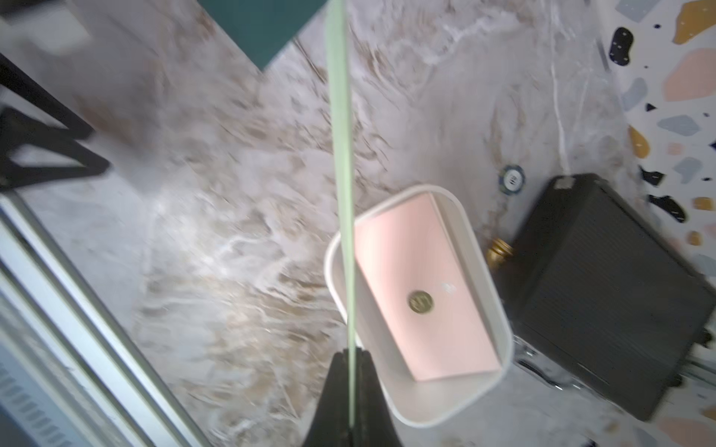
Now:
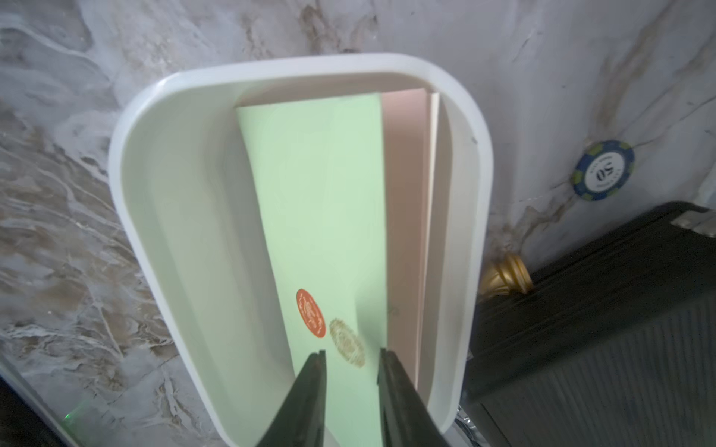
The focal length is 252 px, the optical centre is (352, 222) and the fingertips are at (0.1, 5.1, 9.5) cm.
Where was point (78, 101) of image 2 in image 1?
[265, 261]
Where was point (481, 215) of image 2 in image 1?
[467, 226]
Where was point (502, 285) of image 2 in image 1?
[499, 257]
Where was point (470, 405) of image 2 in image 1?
[516, 326]
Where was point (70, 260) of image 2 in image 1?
[263, 357]
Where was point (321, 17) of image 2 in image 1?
[363, 178]
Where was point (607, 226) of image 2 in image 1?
[531, 202]
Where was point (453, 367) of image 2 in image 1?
[494, 305]
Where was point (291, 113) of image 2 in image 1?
[380, 221]
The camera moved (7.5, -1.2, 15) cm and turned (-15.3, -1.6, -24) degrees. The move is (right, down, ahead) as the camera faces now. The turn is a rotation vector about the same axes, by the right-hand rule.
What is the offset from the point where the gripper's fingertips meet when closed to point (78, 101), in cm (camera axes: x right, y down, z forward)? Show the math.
Same point in image 1: (265, 261)
Lens distortion: small
With the camera's turn undone = (265, 261) rotated by (15.3, 1.6, 24) degrees = (277, 158)
Shift in x = 277 - 78 = 199 px
Pixels from centre = 277 - 352 = -75 px
Depth = (focal length * move right - pixels from centre * move ahead) / shift = (252 * 7.5 - (-75) * 15) / 199 = (1890 - (-1125)) / 199 = 3015 / 199 = 15.2 cm
Right of the camera: about -16.6 cm
Down from the camera: about -6.8 cm
Offset = (right, down, depth) - fingertips = (-16.6, -6.8, 15.2) - (0.1, 5.1, 9.5) = (-16.7, -11.9, 5.7) cm
Between the fingers? no
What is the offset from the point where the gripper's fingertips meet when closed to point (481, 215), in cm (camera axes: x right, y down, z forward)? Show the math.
Same point in image 1: (467, 226)
Lens distortion: small
With the camera's turn undone = (467, 226) rotated by (15.3, 1.6, 24) degrees = (478, 209)
Shift in y = 209 - 215 = -6 px, too small to triangulate
Estimated depth: about 11.4 cm
Right of the camera = (x - centre x) * depth / focal length = (481 - 352) * 11.4 / 252 = 5.8 cm
Down from the camera = (y - centre y) * depth / focal length = (215 - 222) * 11.4 / 252 = -0.3 cm
Offset = (right, down, depth) - fingertips = (5.8, -0.3, 11.4) - (0.1, 5.1, 9.5) = (5.7, -5.4, 1.9) cm
Between the fingers? no
